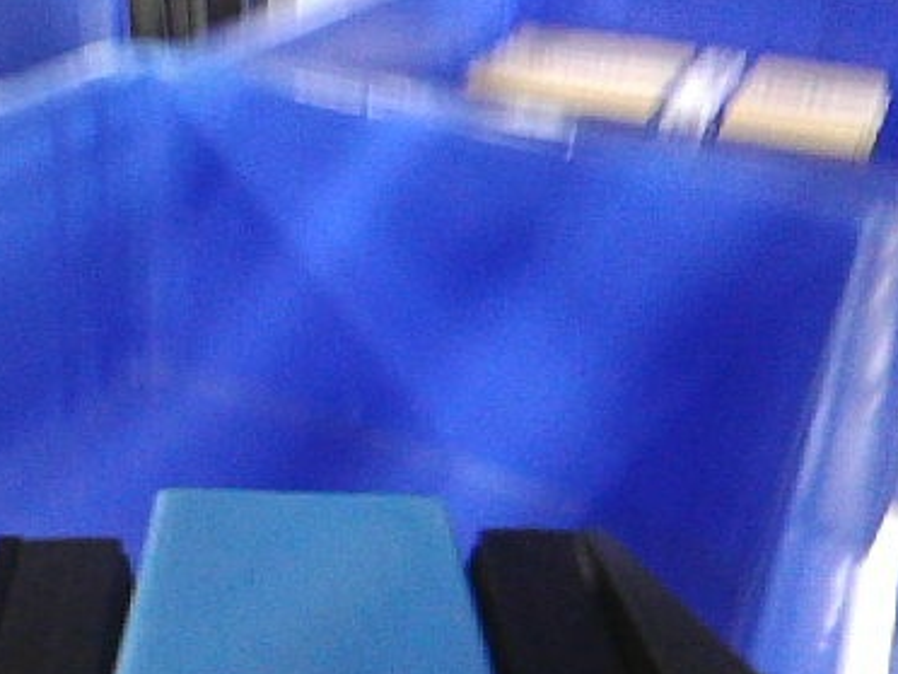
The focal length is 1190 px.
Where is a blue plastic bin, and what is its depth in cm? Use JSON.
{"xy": [22, 310], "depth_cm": 51.1}
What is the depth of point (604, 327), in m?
0.49
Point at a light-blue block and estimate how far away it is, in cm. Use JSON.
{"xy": [298, 614], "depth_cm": 9.7}
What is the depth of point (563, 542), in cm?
11.0
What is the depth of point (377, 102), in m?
0.50
